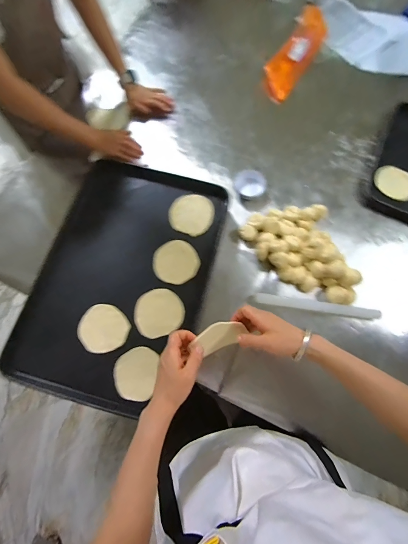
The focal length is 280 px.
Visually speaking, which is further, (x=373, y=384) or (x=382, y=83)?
(x=382, y=83)

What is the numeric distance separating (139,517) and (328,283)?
2.019 ft

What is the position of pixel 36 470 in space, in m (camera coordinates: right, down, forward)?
(-0.723, 0.855, 1.193)

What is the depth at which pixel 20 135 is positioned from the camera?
2.817 ft

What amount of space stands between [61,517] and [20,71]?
1604 millimetres

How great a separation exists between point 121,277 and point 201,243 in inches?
9.67

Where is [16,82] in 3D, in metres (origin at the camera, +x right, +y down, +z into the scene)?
(-0.432, -0.436, 0.637)

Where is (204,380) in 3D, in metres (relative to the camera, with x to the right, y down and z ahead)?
(0.002, 0.261, 0.662)

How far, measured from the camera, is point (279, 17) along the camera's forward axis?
1002 millimetres

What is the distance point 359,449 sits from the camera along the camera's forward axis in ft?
2.466

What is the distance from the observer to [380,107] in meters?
0.860

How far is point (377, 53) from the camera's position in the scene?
0.992 meters

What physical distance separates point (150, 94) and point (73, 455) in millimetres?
1469

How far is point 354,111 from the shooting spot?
0.866 m

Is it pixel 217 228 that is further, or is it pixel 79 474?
pixel 79 474

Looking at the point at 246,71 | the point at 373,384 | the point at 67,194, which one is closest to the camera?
the point at 373,384

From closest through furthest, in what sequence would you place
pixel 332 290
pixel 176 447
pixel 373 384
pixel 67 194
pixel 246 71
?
pixel 373 384 → pixel 176 447 → pixel 332 290 → pixel 67 194 → pixel 246 71

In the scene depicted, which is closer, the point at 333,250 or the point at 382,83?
the point at 333,250

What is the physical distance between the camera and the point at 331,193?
80.2 cm

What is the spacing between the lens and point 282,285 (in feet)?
2.378

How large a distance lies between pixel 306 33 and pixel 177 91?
493mm

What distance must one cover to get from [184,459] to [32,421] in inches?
41.88

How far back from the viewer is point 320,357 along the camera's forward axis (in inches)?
17.23
